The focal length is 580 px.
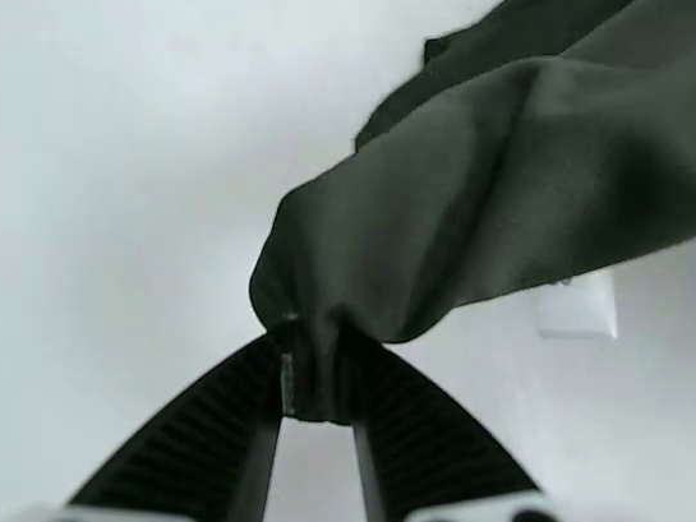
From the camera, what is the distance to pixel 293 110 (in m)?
0.308

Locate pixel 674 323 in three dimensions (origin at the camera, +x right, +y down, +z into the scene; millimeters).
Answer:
(145, 28, 258)

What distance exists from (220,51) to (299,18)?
0.050 metres

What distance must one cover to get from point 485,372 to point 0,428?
0.328 metres

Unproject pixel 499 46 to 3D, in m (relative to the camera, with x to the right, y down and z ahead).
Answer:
(0.067, -0.094, 0.254)

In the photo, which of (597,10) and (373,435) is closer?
(373,435)

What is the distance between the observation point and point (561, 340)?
0.274 metres

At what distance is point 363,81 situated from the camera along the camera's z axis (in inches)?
11.61

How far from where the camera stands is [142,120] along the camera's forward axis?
339 millimetres

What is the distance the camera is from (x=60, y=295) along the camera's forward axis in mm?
369

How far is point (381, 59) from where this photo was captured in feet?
0.956

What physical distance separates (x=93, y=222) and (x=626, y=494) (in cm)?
32.6

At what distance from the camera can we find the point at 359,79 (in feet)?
0.969

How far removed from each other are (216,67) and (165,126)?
46 mm

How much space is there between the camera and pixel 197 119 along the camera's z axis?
0.328 m

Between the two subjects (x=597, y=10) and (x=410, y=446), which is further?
(x=597, y=10)

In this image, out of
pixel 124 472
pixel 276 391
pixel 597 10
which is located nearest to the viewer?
pixel 124 472

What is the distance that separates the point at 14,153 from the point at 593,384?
0.368 meters

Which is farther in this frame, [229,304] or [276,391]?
[229,304]

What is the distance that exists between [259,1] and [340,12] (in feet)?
0.155

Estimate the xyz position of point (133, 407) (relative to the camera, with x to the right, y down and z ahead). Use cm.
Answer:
(-13.2, 9.0, 35.6)

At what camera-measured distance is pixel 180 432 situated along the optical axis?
95 millimetres

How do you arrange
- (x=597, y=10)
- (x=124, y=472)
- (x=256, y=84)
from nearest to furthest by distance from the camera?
1. (x=124, y=472)
2. (x=597, y=10)
3. (x=256, y=84)
